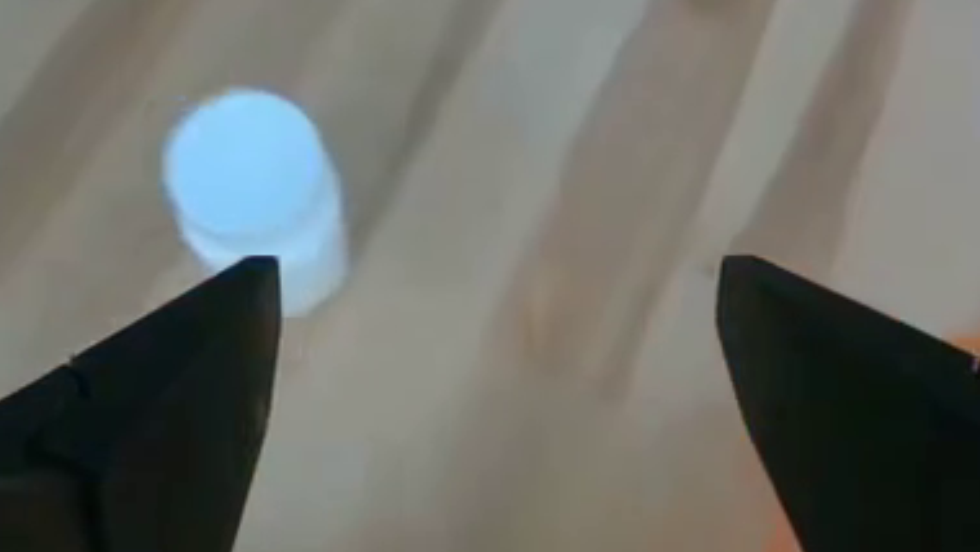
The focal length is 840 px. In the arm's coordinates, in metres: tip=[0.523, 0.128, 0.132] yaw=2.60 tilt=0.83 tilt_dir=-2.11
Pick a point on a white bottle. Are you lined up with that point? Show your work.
White bottle: at (248, 174)
Spot straight below the gripper: (484, 453)
Offset right in the picture: about -0.055 m
Offset up in the picture: about 0.050 m
Picture right, in the arm's axes = (cos(yaw), sin(yaw)) = (cos(2.60), sin(2.60)) = (-0.857, 0.516)
Picture up, in the arm's axes = (-sin(yaw), cos(yaw)) = (-0.516, -0.857)
Move = offset right * picture right + offset up * picture up = -0.055 * (-0.857, 0.516) + 0.050 * (-0.516, -0.857) = (0.021, -0.071) m
New position = tip + move = (0.523, 0.128) + (0.021, -0.071) = (0.544, 0.057) m
Length of the move = sqrt(0.021^2 + (-0.071)^2) = 0.074 m
Lined up (within 0.02 m)? 0.074 >= 0.02, so no
